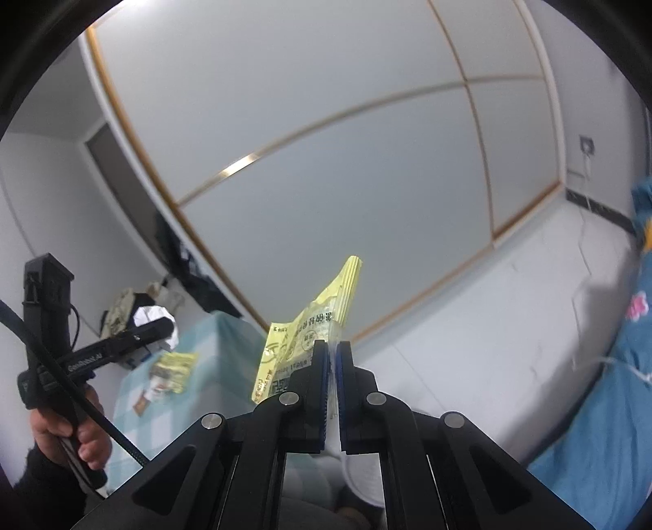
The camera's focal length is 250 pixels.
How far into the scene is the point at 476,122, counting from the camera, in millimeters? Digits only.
507
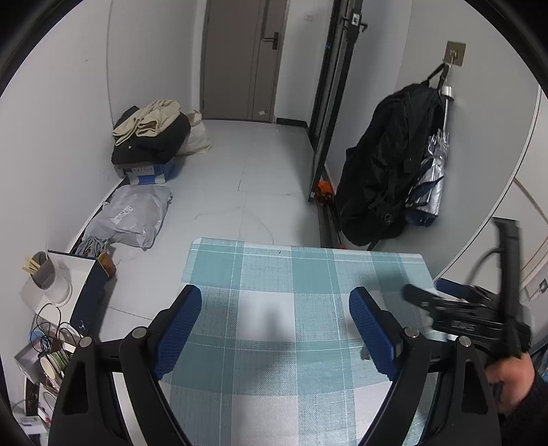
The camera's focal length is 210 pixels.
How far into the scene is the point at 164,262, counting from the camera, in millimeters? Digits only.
753
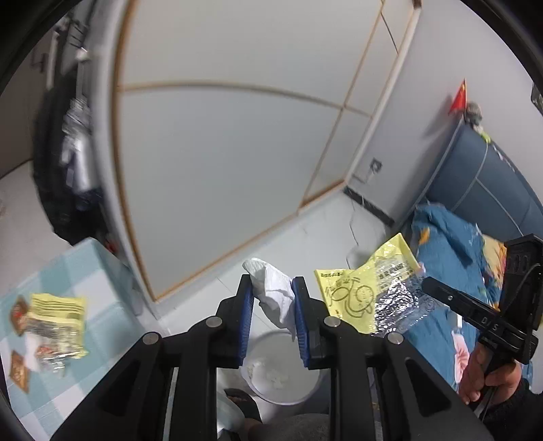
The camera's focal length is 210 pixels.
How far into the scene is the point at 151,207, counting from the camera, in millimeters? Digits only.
340
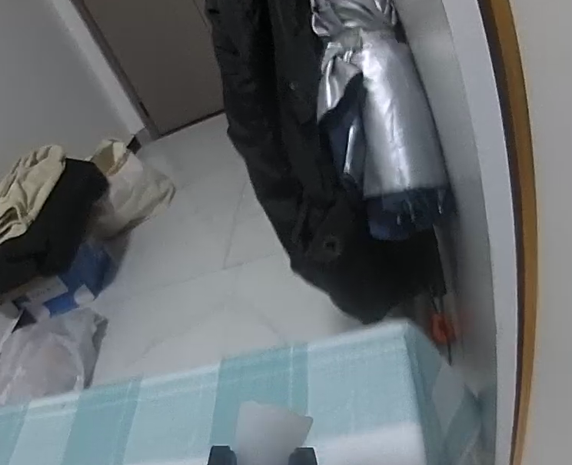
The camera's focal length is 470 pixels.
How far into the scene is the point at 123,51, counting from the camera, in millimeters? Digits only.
2273
